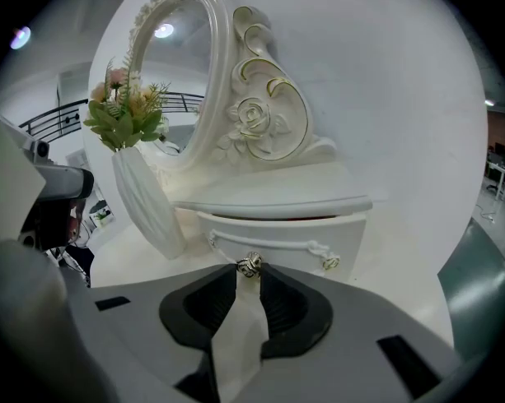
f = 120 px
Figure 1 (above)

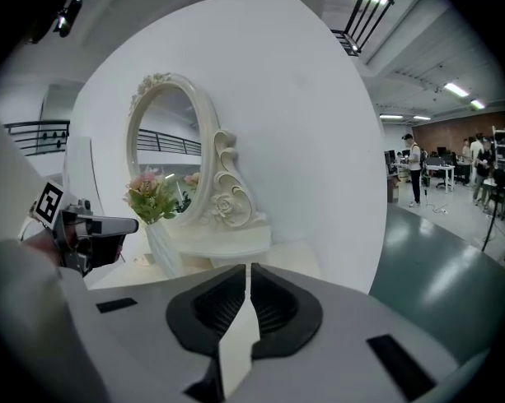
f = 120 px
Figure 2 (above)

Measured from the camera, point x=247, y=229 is 41 cm away.
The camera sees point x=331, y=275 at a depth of 42 cm.
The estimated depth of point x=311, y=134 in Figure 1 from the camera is 17 cm.
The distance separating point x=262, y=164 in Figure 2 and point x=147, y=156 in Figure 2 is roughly 57 cm.
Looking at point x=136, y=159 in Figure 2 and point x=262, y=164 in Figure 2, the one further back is point x=136, y=159 in Figure 2.
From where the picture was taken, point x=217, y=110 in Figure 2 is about 36 cm away.
